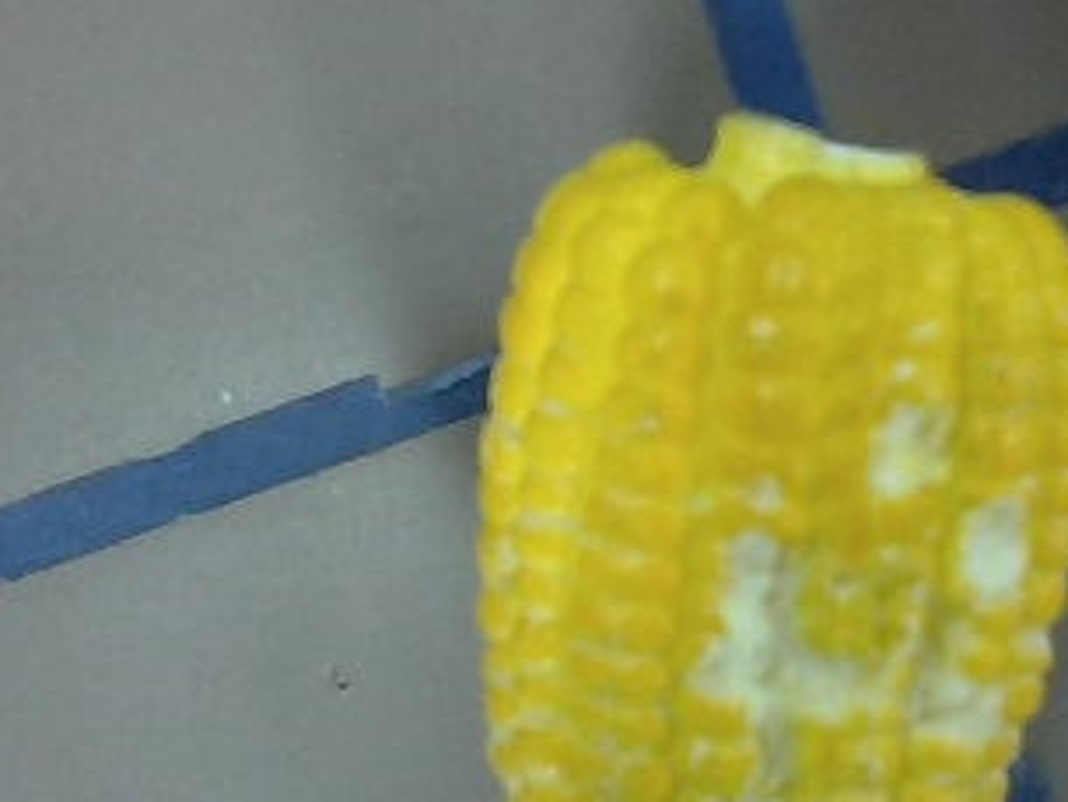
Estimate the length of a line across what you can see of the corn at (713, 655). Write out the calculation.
Real span: about 4.5 cm
Opposite edges: (481, 618), (1034, 708)
Span in pixels = sqrt((1034 - 481)^2 + (708 - 618)^2) = 560 px
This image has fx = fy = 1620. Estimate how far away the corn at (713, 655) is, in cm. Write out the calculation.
Distance = focal length * real span / span in pixels = 1620 * 4.5 / 560 = 13.0 cm
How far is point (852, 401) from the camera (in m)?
0.121
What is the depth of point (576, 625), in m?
0.126
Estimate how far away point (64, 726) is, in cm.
22.5
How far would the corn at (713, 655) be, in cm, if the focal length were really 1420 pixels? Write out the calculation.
Distance = focal length * real span / span in pixels = 1420 * 4.5 / 560 = 11.4 cm
